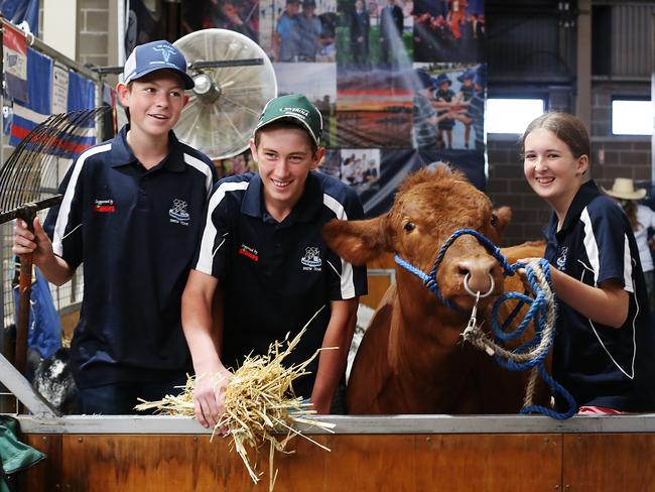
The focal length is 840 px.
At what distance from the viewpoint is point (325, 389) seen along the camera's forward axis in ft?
9.74

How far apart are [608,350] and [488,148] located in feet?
37.2

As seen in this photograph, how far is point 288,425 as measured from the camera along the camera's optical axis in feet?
7.75

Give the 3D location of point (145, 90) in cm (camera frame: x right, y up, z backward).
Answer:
(-67, 58, -311)

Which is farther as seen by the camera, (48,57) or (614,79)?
(614,79)

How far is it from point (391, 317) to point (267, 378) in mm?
1213

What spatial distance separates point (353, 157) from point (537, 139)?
25.3 ft

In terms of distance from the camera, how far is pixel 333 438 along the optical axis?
2373 millimetres

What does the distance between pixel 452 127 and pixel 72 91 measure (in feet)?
19.3

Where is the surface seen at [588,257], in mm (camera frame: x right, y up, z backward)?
(854, -38, -2742)

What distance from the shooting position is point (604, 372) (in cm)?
284

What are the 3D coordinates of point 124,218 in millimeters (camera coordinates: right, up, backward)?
(-748, 102, -3096)

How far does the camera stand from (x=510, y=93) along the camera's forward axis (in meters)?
14.1

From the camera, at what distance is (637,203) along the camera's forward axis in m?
11.6

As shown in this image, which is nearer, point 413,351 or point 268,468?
point 268,468

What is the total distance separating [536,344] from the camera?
8.43 feet

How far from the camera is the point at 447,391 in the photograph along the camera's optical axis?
3.14 meters

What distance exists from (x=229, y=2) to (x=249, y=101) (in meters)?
4.23

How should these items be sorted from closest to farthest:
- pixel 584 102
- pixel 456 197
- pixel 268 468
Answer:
1. pixel 268 468
2. pixel 456 197
3. pixel 584 102

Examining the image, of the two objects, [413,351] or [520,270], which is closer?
[520,270]

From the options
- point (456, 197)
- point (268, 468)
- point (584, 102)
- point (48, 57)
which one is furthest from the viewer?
point (584, 102)

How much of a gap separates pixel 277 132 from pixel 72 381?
194cm

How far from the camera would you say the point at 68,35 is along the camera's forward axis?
24.8ft
